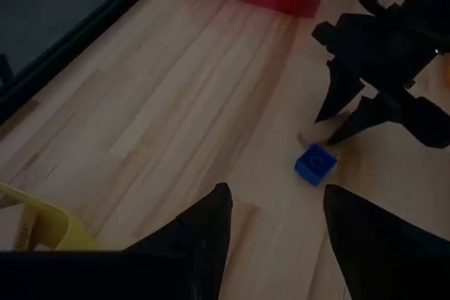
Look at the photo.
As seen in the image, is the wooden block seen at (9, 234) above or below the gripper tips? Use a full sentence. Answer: In the image, the wooden block seen at (9, 234) is below the gripper tips.
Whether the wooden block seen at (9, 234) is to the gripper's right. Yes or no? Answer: no
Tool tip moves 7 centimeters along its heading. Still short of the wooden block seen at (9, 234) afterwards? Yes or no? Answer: yes
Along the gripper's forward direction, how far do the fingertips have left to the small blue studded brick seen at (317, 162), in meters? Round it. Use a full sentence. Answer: The approach depth from the fingertips to the small blue studded brick seen at (317, 162) is about 0.18 meters.
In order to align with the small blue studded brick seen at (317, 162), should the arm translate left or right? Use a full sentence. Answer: The side of the gripper that the small blue studded brick seen at (317, 162) is on is the right.
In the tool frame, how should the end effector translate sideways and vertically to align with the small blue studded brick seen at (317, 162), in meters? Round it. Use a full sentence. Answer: It's 0.05 meters to the right and 0.05 meters down in the gripper's frame.
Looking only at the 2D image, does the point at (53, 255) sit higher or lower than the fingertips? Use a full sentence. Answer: In the 2D image, the point at (53, 255) appears lower than the fingertips.
